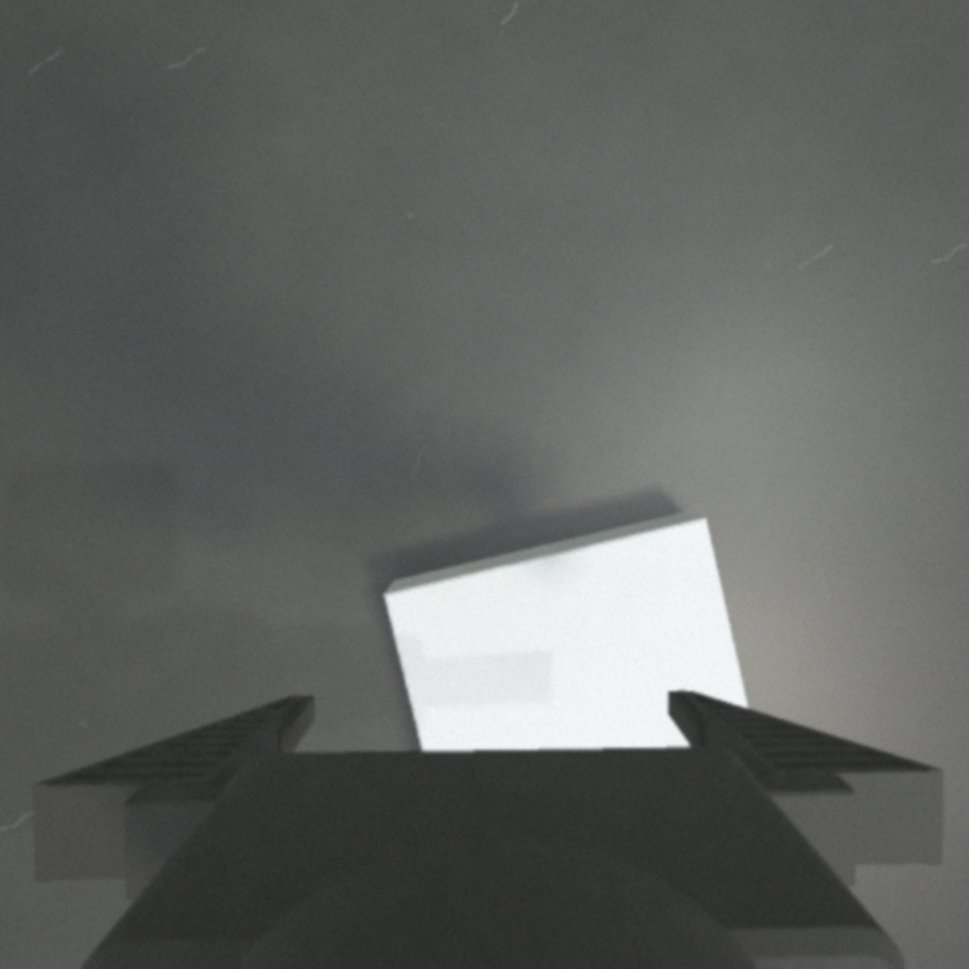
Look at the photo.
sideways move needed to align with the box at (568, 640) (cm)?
2.4 centimeters to the right

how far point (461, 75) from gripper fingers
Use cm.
about 20.3 centimeters

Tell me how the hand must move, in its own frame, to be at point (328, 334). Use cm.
5.5 centimeters to the left, 9.9 centimeters up and 8.3 centimeters forward

